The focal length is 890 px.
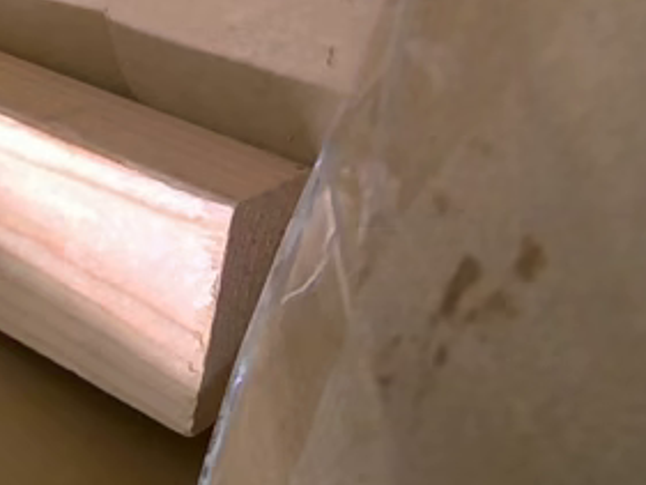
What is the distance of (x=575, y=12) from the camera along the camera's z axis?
6.9cm

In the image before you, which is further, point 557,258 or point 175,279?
point 175,279

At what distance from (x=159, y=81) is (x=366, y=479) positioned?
174mm

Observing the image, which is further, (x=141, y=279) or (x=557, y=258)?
(x=141, y=279)

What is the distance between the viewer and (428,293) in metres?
0.080

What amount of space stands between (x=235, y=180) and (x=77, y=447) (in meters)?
0.080

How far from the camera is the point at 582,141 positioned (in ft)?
0.212

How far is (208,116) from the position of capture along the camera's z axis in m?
0.236

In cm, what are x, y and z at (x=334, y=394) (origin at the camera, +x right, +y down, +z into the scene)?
(0.1, 1.5, 9.4)

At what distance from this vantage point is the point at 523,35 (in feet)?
0.246

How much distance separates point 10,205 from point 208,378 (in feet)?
0.217

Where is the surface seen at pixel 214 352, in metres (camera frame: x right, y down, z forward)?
(-0.025, 0.026, 0.212)

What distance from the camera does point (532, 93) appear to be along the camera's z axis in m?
0.072

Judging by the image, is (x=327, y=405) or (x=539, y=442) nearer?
(x=539, y=442)

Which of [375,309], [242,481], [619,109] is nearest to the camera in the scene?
[619,109]

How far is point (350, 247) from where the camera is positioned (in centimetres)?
9.8

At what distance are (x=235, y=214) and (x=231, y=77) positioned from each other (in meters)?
0.049

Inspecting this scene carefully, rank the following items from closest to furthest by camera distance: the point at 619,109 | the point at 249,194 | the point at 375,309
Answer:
the point at 619,109 → the point at 375,309 → the point at 249,194

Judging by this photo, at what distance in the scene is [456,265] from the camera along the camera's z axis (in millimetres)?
77

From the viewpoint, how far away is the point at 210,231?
0.652ft

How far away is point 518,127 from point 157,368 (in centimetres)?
15.9

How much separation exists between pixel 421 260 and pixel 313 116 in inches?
5.68

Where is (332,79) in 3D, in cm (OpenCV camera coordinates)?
(0.2, -3.9, 21.9)
